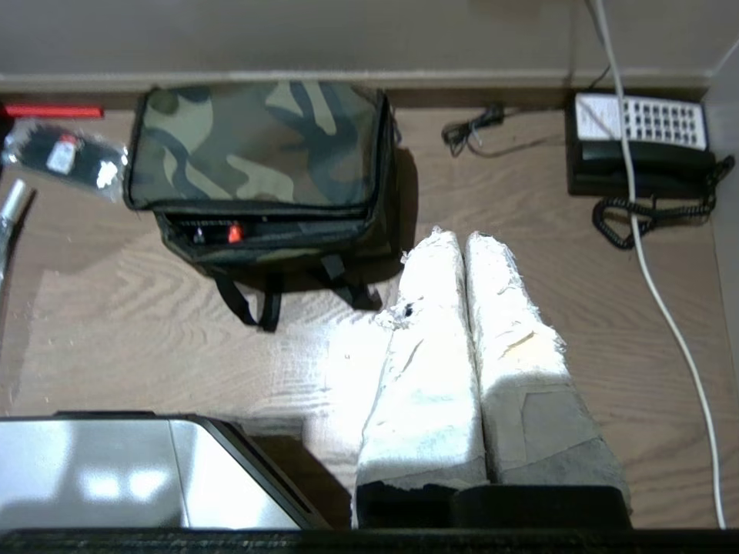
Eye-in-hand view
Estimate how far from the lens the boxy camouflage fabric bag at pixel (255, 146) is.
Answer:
25.4 in.
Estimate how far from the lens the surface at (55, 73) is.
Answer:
33.4 in.
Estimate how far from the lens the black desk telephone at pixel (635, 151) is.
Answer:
27.1 in.
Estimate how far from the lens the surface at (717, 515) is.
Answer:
23.7 in.
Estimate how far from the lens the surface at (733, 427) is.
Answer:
24.8 in.
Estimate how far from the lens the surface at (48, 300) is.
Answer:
32.2 in.
